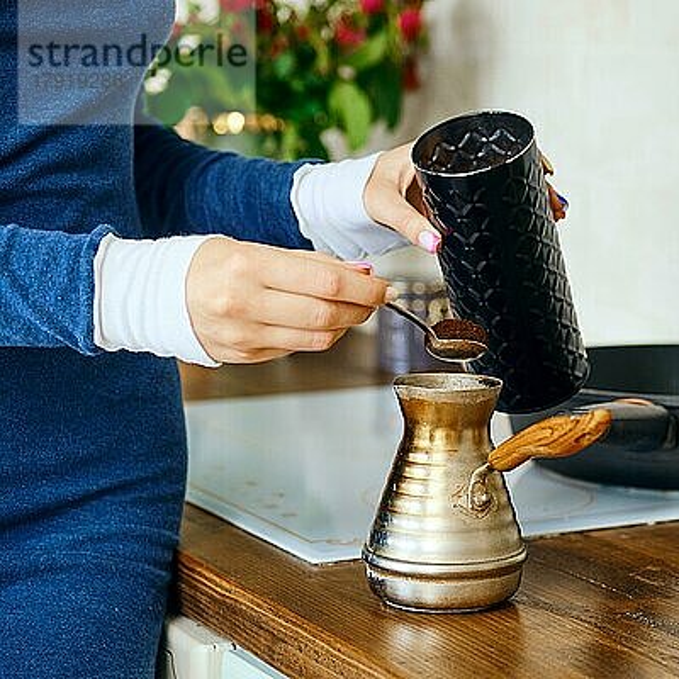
Prompt: how long is the black textured coffee canister
(Unit: metres) A rough figure will do. Leave out the unit.
Response: 0.2

